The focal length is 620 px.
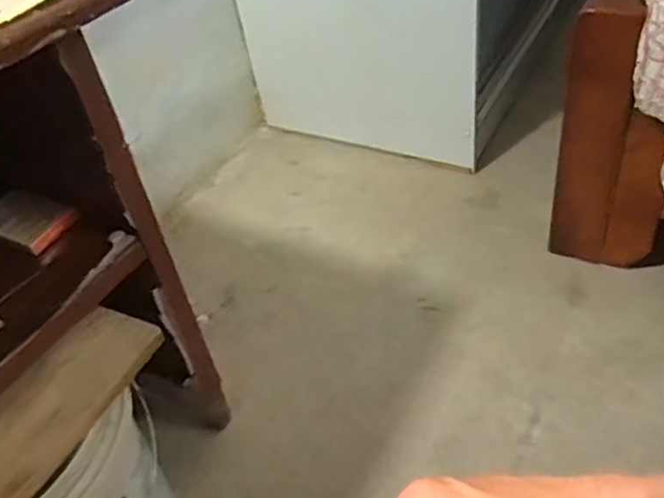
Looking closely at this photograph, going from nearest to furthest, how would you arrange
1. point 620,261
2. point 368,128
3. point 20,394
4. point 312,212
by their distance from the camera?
point 20,394 < point 620,261 < point 312,212 < point 368,128

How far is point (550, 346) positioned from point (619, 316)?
14.6cm

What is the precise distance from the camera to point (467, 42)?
113.8 centimetres

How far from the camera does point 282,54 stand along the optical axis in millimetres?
1388

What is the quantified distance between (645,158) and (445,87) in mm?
455

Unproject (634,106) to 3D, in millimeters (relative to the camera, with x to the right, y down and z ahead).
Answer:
(437, -205, 848)

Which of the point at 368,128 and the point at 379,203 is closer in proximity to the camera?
the point at 379,203

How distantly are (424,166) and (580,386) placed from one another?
599 millimetres

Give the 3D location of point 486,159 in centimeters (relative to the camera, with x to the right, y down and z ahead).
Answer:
(34.4, -19.7, 133.4)

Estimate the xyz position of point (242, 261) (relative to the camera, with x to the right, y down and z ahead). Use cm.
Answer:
(-16.1, 2.1, 118.1)

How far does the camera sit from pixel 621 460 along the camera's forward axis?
844 millimetres

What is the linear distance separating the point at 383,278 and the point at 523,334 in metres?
0.270

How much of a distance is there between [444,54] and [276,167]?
1.395 feet

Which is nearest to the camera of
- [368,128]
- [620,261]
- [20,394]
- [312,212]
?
[20,394]

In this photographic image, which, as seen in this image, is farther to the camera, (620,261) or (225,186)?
(225,186)

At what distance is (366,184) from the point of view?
4.238 feet

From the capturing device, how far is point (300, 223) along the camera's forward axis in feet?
4.026

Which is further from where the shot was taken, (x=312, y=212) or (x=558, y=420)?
(x=312, y=212)

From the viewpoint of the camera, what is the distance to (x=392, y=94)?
132.7 cm

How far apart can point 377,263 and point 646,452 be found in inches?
21.28

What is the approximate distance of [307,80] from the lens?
1.408 m

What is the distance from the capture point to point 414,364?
39.64 inches

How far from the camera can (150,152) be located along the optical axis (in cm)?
108.1
